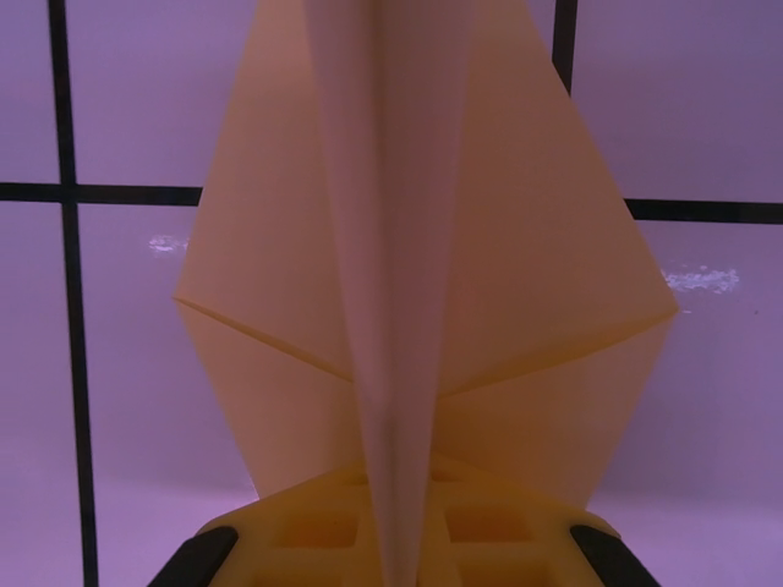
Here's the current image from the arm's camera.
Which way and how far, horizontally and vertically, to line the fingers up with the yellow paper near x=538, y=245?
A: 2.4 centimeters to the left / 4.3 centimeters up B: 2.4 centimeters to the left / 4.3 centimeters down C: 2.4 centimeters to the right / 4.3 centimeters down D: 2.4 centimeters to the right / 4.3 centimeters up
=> D
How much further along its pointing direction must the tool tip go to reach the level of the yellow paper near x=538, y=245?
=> 1.2 centimeters.
